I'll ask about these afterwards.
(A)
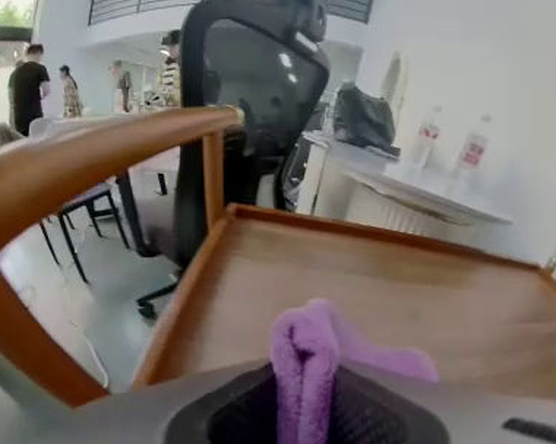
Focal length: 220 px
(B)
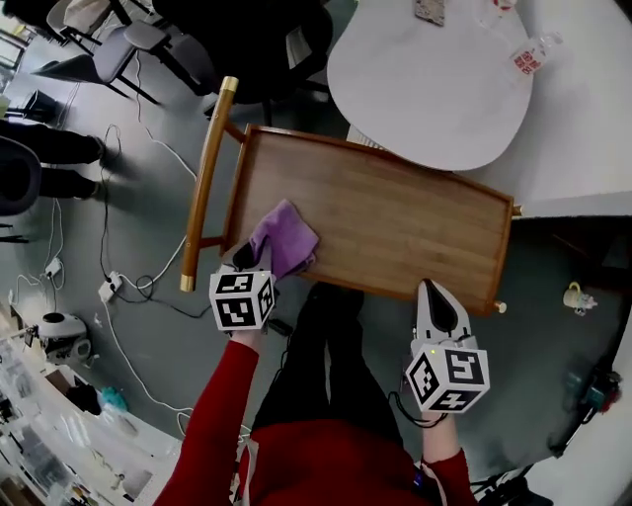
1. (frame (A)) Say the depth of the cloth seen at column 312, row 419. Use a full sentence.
Along the camera's viewing axis, the cloth seen at column 312, row 419 is 7.5 cm out.
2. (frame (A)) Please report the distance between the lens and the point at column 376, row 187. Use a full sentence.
Relative to the camera, the point at column 376, row 187 sits at a depth of 30.9 cm.
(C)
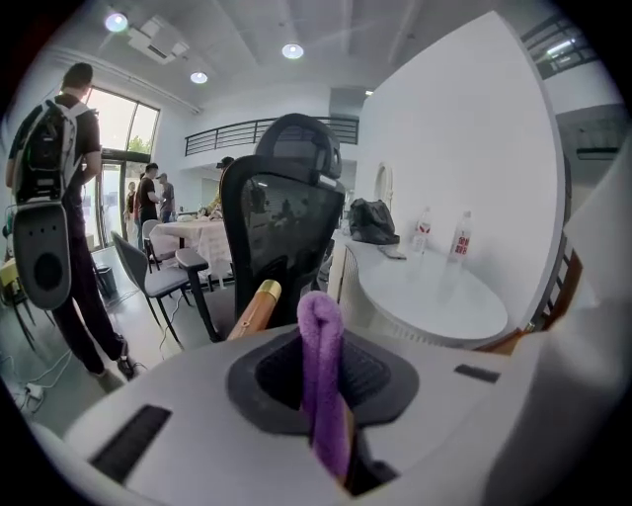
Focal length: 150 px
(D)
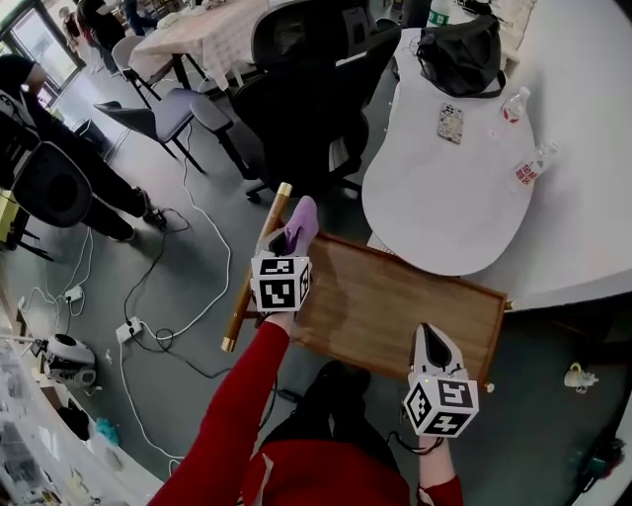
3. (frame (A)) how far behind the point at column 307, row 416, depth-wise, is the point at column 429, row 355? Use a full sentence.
Compared with the point at column 307, row 416, the point at column 429, row 355 is farther from the lens by 6.8 cm.
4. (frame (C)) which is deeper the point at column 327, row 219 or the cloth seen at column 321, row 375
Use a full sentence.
Ranking the point at column 327, row 219 and the cloth seen at column 321, row 375 by depth, the farther comes out as the point at column 327, row 219.
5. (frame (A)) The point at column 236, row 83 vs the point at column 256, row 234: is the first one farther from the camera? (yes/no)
Yes.
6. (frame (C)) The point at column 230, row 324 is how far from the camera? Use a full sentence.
The distance from the camera to the point at column 230, row 324 is 52.4 cm.
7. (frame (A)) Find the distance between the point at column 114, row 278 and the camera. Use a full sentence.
The camera sees the point at column 114, row 278 at a depth of 102.8 cm.
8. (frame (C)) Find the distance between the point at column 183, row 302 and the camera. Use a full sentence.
The estimated depth of the point at column 183, row 302 from the camera is 114.3 cm.
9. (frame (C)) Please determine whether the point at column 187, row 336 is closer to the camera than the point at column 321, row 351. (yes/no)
No.
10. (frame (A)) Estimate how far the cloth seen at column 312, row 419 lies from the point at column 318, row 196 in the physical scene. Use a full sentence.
The cloth seen at column 312, row 419 lies at a distance from the point at column 318, row 196 of about 102.5 cm.
